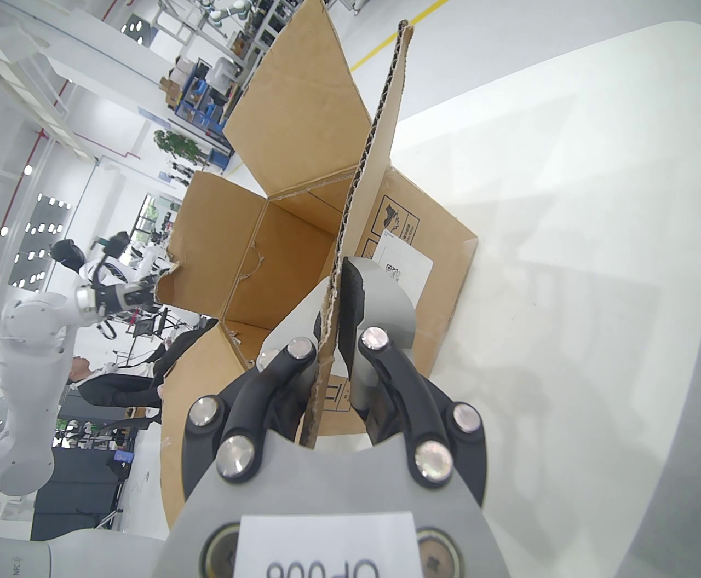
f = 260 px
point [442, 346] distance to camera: 29 centimetres
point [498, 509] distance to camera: 20 centimetres
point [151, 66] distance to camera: 410 centimetres
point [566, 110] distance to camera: 27 centimetres
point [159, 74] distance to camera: 418 centimetres
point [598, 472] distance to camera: 17 centimetres
